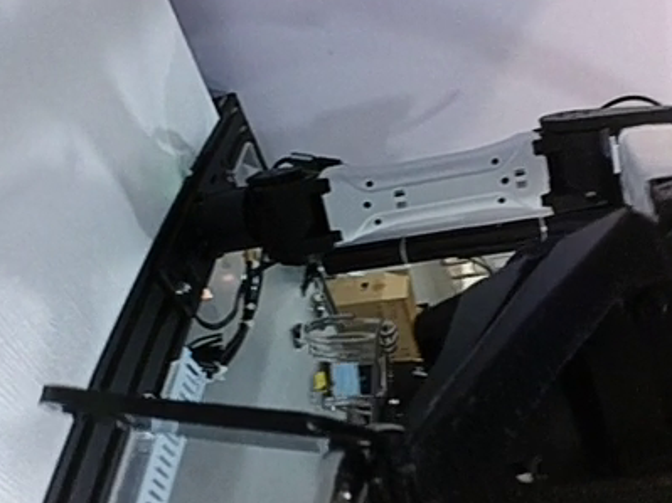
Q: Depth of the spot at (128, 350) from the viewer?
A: Its depth is about 44.2 centimetres.
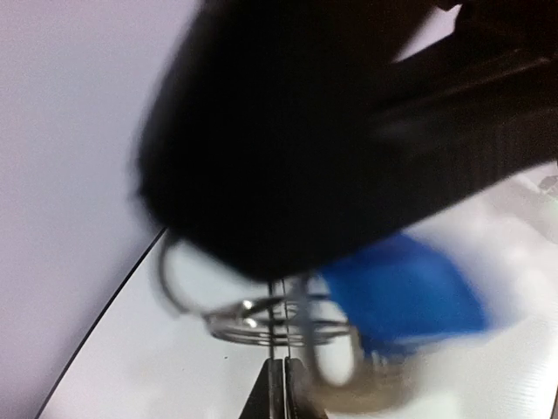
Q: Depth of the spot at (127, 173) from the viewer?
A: Its depth is about 53.8 centimetres.
